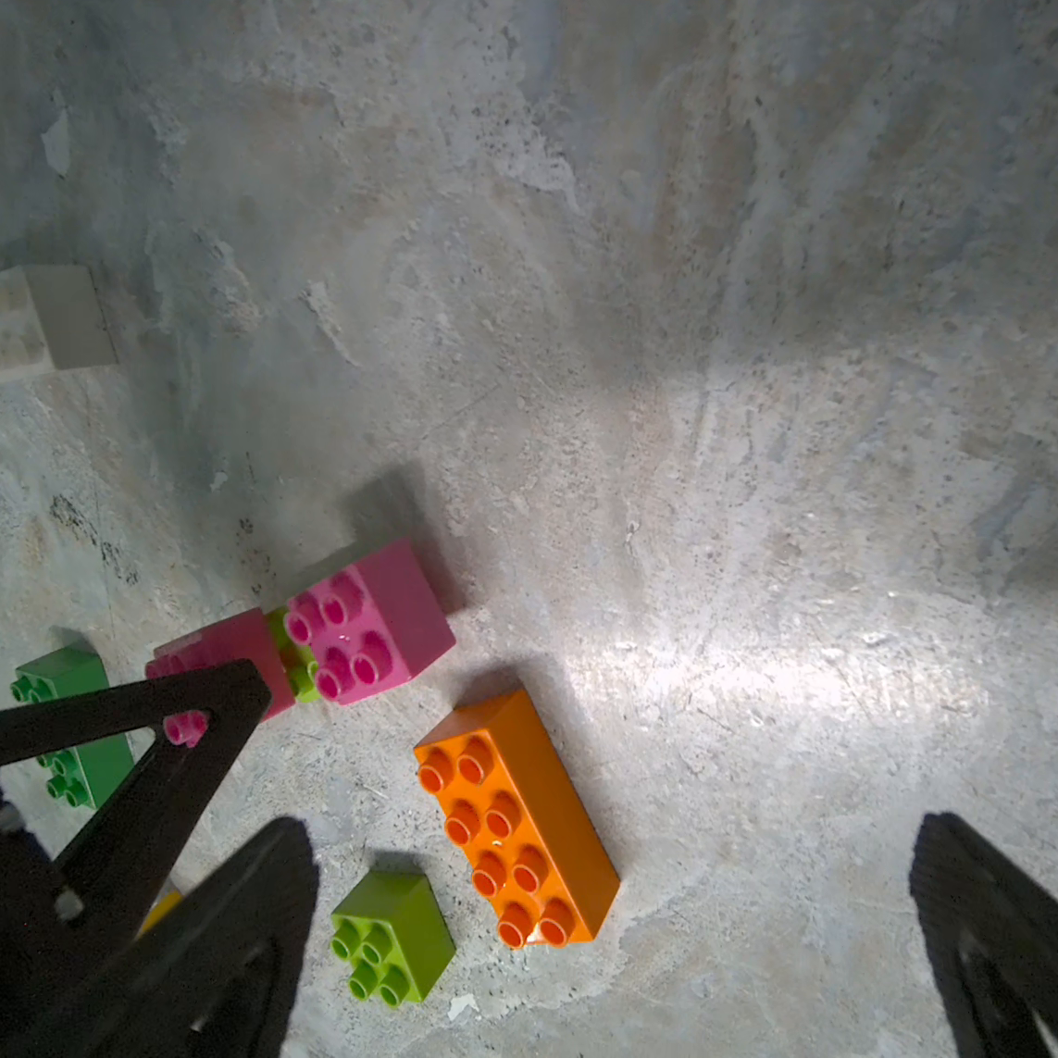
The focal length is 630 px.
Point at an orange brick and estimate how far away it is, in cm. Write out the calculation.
Location: (522, 832)
Edge pixels: (464, 854), (578, 797)
Apparent span = sqrt((578 - 464)^2 + (854 - 797)^2) = 127 px
Physical span ≈ 3.7 cm
Distance = focal length * physical span / apparent span = 630 * 3.7 / 127 = 18.4 cm
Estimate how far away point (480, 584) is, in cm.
18.2
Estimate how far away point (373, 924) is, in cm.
21.6
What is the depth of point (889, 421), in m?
0.126
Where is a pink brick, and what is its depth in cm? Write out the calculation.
Location: (367, 620)
Edge pixels: (315, 657), (433, 595)
Apparent span = sqrt((433 - 315)^2 + (657 - 595)^2) = 133 px
Physical span ≈ 3.6 cm
Distance = focal length * physical span / apparent span = 630 * 3.6 / 133 = 17.1 cm
